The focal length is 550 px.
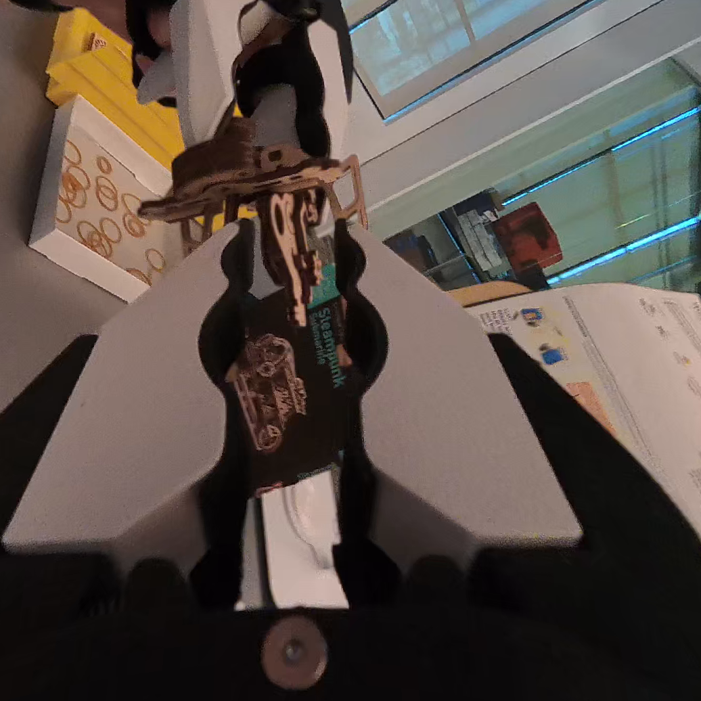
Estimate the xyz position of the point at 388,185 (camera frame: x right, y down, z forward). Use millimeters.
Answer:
(234, -1143, 3620)

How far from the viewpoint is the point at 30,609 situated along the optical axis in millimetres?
59

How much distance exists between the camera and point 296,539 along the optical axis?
0.630 m

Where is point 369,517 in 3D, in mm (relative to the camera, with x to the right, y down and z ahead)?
(2, 21, 78)

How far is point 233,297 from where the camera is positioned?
4.01 inches

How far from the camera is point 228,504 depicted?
0.262 ft

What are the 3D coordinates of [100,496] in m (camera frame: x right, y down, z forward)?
(-0.032, 0.018, 0.069)

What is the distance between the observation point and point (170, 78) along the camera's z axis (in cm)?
19.9

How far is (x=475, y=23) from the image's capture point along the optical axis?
3.135 m

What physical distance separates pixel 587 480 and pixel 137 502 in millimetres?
57

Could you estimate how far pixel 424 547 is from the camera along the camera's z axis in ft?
0.238

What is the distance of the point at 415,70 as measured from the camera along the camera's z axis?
3314 mm

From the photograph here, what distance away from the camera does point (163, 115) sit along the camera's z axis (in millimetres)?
532
